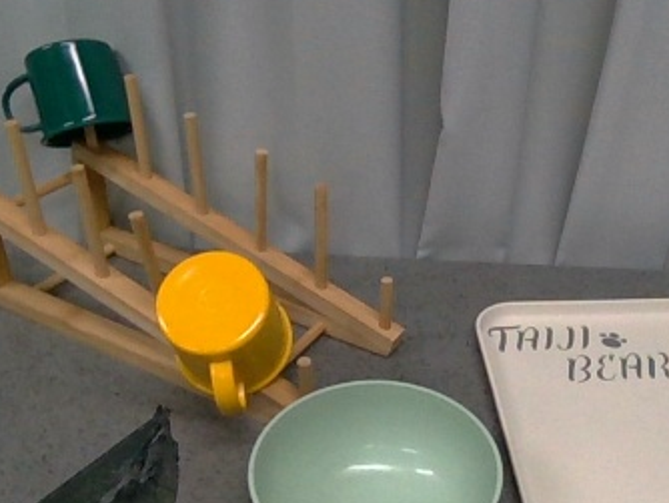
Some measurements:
The point at (249, 391) is how far from the point at (535, 143)? I need it in centimetres. Roughly is fine.
Answer:
Roughly 32 centimetres in a straight line.
Tell which is farther away: the point at (57, 111) or the point at (249, 391).
Answer:
the point at (57, 111)
the depth at the point at (563, 123)? I need it in centimetres. Roughly is fine.
Answer:
The camera is 66 centimetres from the point at (563, 123).
How far does the camera sit from the point at (537, 277)? I need it in centimetres. Roughly is fine.
Answer:
Depth: 70 centimetres.
Guess how far the point at (573, 185) is from the lens. I need it in centimetres. Roughly is fine.
Answer:
It's roughly 67 centimetres from the lens.
Does the point at (535, 143) fall at a range of less than 40 centimetres from the camera?
Answer:
No
Find the depth of the point at (23, 89). I need it in centimetres. Roughly is fine.
Answer:
About 68 centimetres from the camera.
